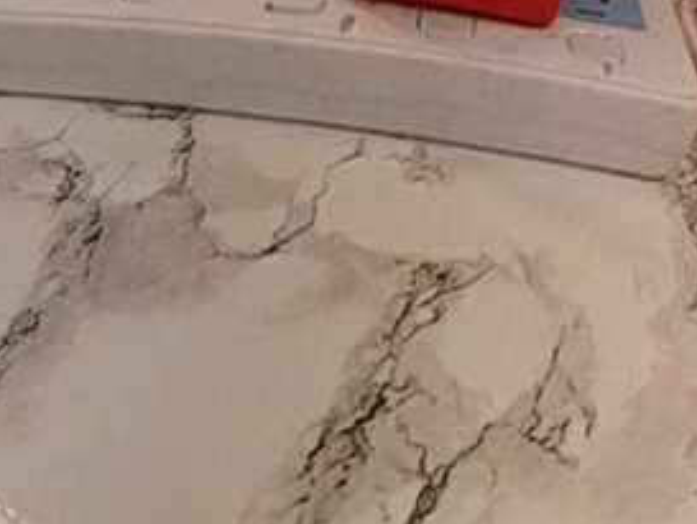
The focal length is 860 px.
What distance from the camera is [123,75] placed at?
0.772ft

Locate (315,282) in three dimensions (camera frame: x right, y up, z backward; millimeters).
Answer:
(-8, -5, -200)

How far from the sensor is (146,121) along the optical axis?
0.785 ft

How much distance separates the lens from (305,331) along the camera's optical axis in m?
0.189

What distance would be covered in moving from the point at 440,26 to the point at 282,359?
4.06 inches

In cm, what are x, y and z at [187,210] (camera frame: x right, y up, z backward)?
(-4.0, 1.3, -21.4)

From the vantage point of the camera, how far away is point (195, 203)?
21.6cm

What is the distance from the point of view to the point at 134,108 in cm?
24.3

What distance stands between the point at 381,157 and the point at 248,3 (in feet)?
0.184

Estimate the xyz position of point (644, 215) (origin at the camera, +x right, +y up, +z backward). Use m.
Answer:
(0.080, 0.013, -0.226)

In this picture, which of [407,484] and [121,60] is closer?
[407,484]

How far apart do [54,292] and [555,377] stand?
11.5 centimetres

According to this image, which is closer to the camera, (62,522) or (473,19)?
(62,522)

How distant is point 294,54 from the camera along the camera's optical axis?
8.76 inches

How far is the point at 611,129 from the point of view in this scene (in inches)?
8.79

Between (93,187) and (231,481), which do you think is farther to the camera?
(93,187)

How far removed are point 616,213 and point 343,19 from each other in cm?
8.9

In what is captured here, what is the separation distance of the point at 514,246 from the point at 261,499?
9.3 cm

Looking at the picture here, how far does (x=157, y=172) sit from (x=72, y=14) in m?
0.052

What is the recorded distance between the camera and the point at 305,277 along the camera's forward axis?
20.0 centimetres

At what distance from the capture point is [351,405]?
6.91 inches
